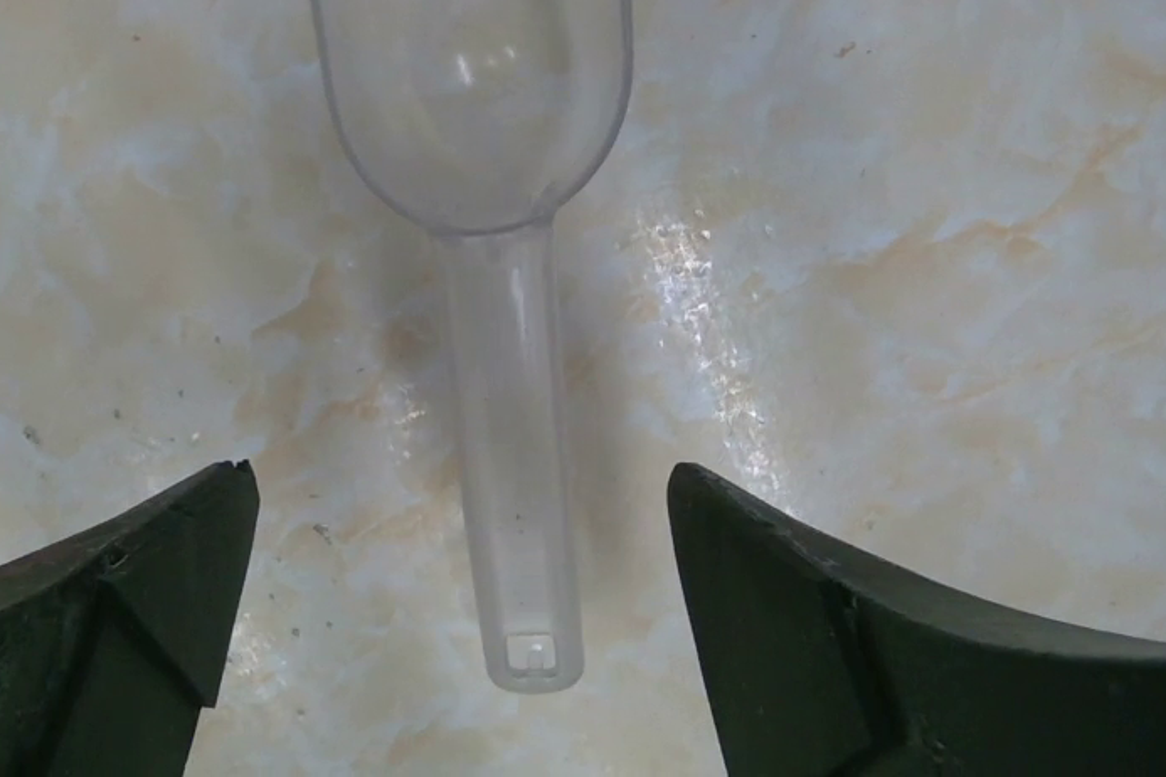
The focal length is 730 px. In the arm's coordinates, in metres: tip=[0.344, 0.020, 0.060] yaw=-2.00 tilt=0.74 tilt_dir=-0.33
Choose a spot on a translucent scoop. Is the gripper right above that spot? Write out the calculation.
Translucent scoop: at (473, 54)
Spot straight below the gripper: (473, 434)
Gap right in the image ≈ -0.001 m
Gap up in the image ≈ 0.093 m
Image right, in the arm's axes = (cos(yaw), sin(yaw)) = (cos(-2.00), sin(-2.00)) = (-0.416, -0.909)
Image up, in the arm's axes = (-sin(yaw), cos(yaw)) = (0.909, -0.416)
Move = gap right × image right + gap up × image up = -0.001 × (-0.416, -0.909) + 0.093 × (0.909, -0.416) = (0.085, -0.038) m
Target = tip + move = (0.344, 0.020) + (0.085, -0.038) = (0.429, -0.018) m
Length of the move = √(0.085² + (-0.038)²) = 0.093 m
Lined up (within 0.02 m)? 0.093 ≥ 0.02, so no
